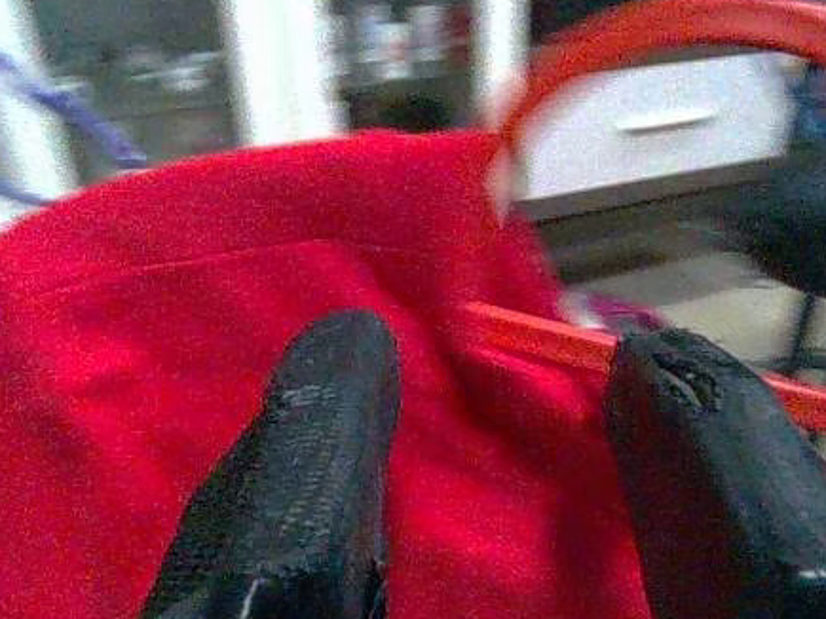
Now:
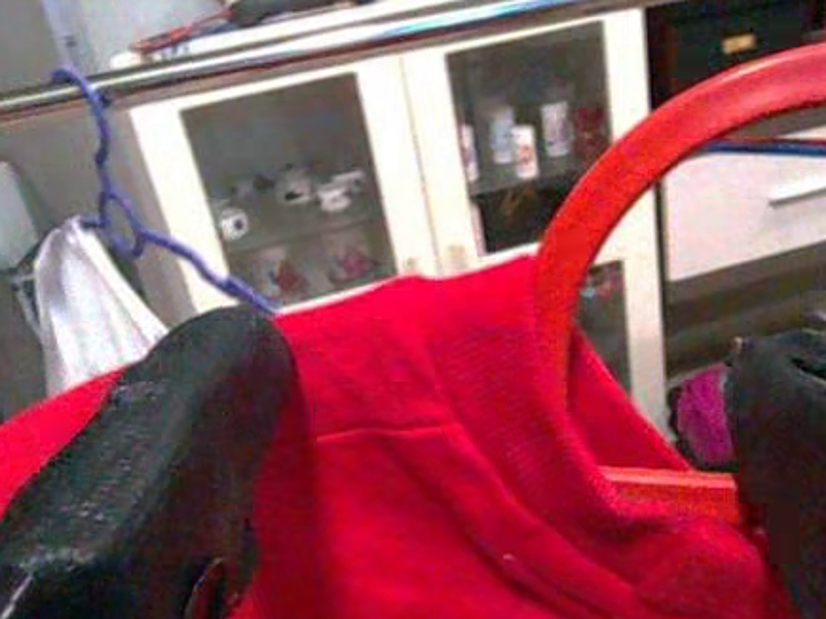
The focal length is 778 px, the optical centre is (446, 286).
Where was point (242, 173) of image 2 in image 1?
[85, 38]
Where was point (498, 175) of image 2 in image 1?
[369, 73]
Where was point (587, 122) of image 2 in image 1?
[462, 28]
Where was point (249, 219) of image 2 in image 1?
[92, 89]
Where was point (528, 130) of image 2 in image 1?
[403, 29]
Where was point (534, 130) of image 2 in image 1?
[408, 30]
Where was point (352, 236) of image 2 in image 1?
[206, 121]
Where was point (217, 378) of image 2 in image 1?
on the gripper
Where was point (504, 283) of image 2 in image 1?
moved
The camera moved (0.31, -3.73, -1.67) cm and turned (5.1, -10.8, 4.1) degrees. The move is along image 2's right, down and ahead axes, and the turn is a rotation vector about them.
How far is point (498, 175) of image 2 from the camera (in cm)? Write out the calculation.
Same point in image 1: (369, 73)
Lens distortion: small
With the camera's turn undone = (369, 73) rotated by (-5.1, 10.8, -4.1) degrees = (504, 147)
Parallax in y = 147 - 175 = -28 px
Pixels from centre = 147 - 286 = -139 px
Depth = (focal length * move down - pixels from centre * move ahead) / parallax = (778 * (-3.73) - (-139) * (-1.67)) / (-28) = (-2901.94 - 232.13) / (-28) = -3134.07 / (-28) = 111.9 cm
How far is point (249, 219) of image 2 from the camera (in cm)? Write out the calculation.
Same point in image 1: (92, 89)
Lens distortion: small
With the camera's turn undone = (92, 89) rotated by (-5.1, 10.8, -4.1) degrees = (251, 190)
Parallax in y = 190 - 219 = -29 px
Pixels from centre = 190 - 286 = -96 px
Depth = (focal length * move down - pixels from centre * move ahead) / parallax = (778 * (-3.73) - (-96) * (-1.67)) / (-29) = (-2901.94 - 160.32) / (-29) = -3062.26 / (-29) = 105.6 cm
